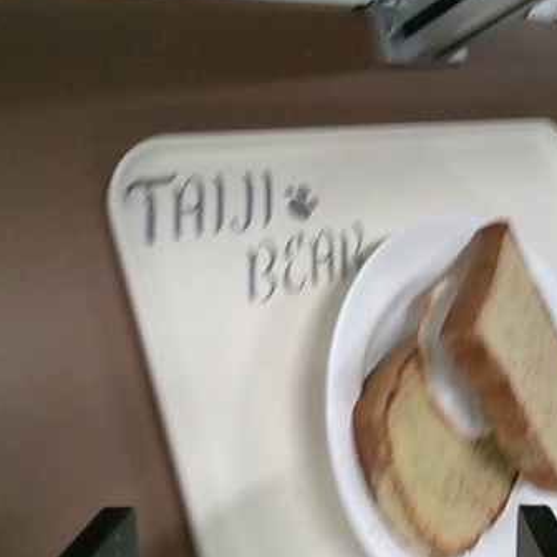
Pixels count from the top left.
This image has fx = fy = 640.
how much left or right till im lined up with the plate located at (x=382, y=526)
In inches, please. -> About 0.6 in right.
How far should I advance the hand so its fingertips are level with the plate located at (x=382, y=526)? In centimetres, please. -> The plate located at (x=382, y=526) is 14.4 cm ahead.
